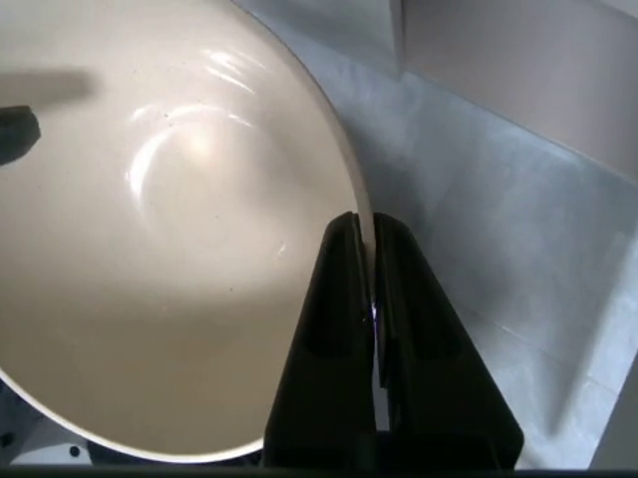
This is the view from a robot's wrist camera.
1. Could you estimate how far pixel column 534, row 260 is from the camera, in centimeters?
61.4
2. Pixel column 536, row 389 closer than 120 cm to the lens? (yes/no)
Yes
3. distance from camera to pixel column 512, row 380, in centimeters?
63.8
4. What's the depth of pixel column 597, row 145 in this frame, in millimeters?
485
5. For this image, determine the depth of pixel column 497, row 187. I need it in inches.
24.2
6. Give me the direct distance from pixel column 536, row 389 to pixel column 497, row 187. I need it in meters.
0.305
